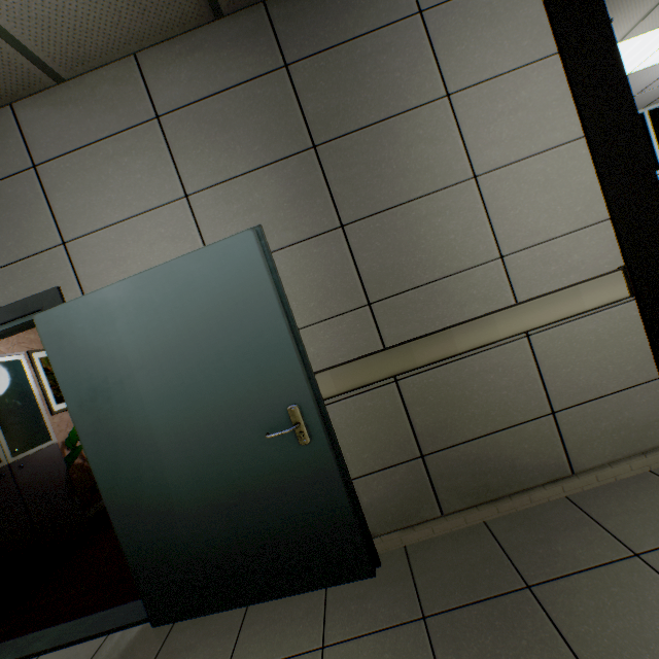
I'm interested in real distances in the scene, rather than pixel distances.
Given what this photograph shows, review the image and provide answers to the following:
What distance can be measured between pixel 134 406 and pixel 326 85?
2166mm

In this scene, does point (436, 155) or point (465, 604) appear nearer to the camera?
point (465, 604)

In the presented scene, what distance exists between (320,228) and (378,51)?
1045 mm

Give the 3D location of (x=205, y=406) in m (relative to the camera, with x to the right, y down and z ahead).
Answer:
(-0.70, 0.43, 1.86)

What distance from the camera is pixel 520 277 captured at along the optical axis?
193 cm

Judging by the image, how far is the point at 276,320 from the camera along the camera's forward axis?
1.77 meters

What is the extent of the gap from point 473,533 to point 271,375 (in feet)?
4.91

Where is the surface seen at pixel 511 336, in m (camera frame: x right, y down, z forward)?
(1.05, 0.04, 1.90)

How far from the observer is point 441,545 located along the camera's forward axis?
192 centimetres

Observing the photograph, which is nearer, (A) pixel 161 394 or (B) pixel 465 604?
(B) pixel 465 604

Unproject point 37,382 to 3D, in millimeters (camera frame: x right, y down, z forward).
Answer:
(-3779, 686, 4266)

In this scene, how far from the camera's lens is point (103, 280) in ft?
6.61

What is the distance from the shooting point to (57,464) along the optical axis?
3.58 metres

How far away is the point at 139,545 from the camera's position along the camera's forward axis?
6.51 feet

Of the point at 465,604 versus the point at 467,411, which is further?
the point at 467,411

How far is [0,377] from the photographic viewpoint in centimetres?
333

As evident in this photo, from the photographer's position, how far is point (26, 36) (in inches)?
64.8

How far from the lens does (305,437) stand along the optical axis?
70.5 inches

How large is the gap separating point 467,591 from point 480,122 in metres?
2.48

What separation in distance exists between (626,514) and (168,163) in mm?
3179

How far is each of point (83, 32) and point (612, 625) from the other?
360 cm
